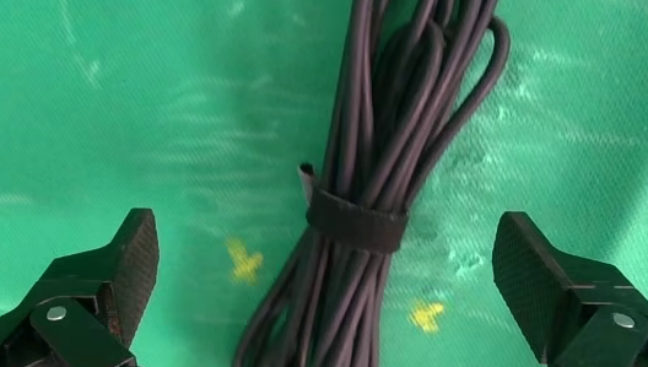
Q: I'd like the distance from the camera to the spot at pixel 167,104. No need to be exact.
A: 0.17 meters.
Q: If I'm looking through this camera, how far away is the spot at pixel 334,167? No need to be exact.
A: 0.16 meters.
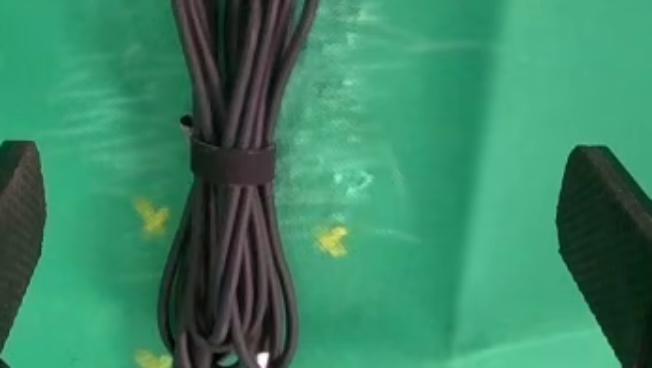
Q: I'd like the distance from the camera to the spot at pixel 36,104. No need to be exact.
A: 0.28 meters.
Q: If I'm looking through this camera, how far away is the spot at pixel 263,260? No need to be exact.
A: 0.29 meters.
